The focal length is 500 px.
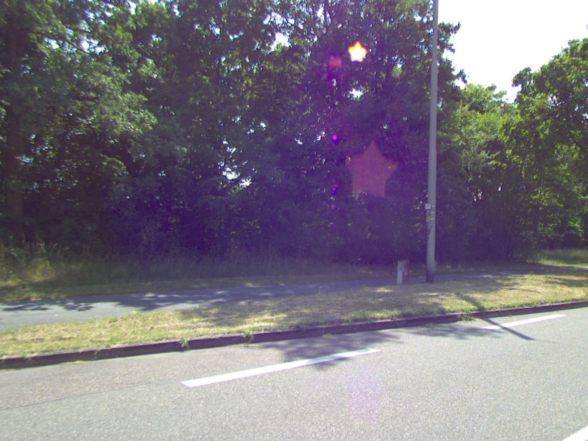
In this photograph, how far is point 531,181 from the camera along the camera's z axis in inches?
1001

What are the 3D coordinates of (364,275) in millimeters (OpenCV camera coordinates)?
(2522, 1880, 17363)

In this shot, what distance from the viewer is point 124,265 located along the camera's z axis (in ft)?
51.4

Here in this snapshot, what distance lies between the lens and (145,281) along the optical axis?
14.2 meters

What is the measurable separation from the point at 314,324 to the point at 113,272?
7878 mm

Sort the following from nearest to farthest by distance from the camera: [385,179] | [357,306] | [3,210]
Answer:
[357,306] < [3,210] < [385,179]

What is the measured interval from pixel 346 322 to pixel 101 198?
47.1 ft

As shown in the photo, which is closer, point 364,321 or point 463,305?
point 364,321

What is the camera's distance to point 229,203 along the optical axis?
20.6 meters

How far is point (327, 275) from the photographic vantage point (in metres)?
17.1

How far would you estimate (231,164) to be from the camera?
22.1 metres

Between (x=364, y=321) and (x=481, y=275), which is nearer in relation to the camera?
(x=364, y=321)

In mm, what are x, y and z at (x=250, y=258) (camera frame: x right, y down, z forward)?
(-1540, 1355, 18328)

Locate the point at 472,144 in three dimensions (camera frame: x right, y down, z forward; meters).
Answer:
(8.99, -3.69, 24.67)

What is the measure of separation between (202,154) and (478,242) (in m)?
17.7

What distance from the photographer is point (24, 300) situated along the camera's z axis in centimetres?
1077

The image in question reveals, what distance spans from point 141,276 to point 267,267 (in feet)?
14.5

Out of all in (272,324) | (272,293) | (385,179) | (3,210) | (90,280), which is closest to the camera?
(272,324)

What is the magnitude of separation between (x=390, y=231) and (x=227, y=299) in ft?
39.4

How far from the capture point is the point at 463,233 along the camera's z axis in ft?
89.1

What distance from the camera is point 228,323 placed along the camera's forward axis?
8491 mm

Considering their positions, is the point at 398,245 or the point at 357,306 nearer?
the point at 357,306

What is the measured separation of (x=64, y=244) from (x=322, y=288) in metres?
9.03
